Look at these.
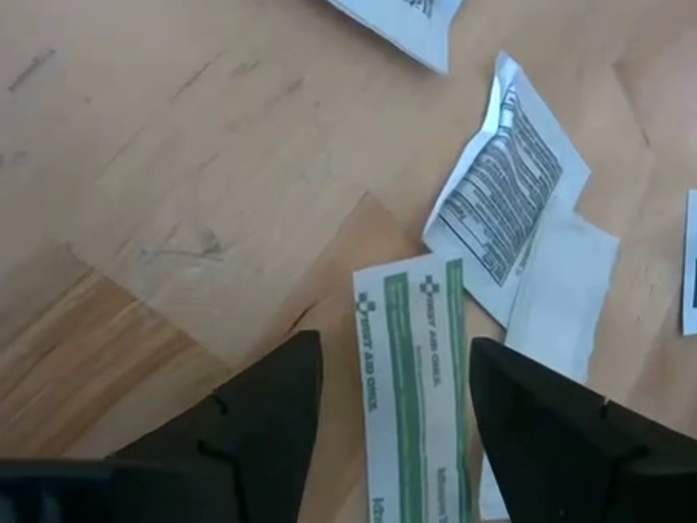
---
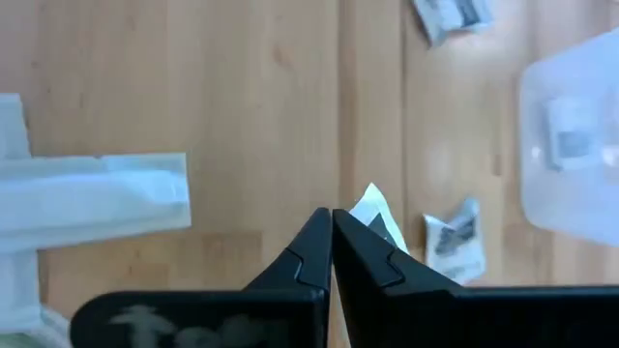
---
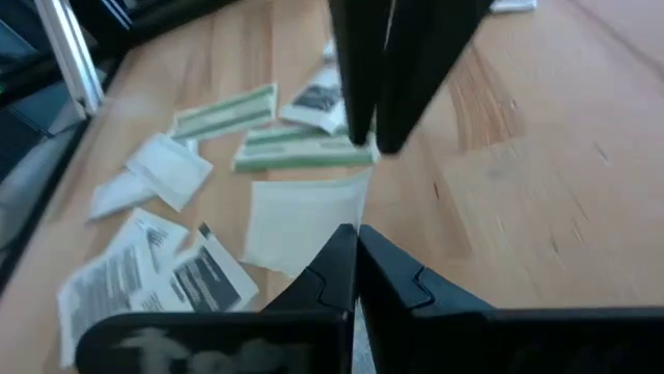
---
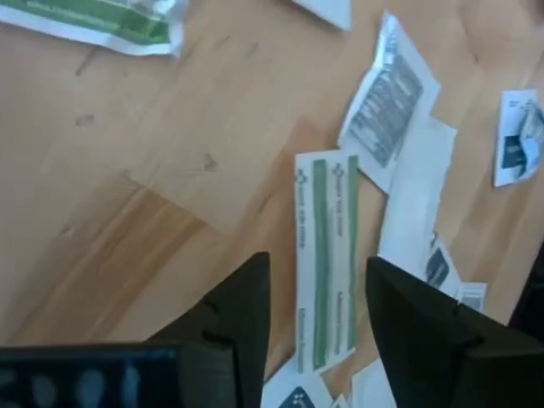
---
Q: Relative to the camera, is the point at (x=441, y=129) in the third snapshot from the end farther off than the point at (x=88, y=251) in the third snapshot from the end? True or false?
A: true
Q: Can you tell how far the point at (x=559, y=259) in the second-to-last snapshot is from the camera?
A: about 4.6 inches
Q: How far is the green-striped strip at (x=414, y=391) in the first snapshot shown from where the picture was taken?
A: about 4.8 inches
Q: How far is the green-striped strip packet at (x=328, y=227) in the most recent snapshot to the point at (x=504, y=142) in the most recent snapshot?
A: about 5.8 inches
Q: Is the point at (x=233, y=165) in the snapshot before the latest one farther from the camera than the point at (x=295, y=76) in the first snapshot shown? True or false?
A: true
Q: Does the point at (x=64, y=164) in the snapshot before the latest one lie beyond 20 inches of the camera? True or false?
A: false
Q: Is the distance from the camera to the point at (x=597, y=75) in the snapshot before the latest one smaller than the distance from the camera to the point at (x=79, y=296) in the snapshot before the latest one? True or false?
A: true
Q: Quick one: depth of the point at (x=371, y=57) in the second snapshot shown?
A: about 7.2 inches
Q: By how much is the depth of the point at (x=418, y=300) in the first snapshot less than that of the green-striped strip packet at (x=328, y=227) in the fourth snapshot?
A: 0.8 inches
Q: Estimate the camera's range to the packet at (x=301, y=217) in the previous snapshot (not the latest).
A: about 6.5 inches
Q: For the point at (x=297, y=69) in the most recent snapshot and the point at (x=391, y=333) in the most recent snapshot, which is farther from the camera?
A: the point at (x=297, y=69) in the most recent snapshot
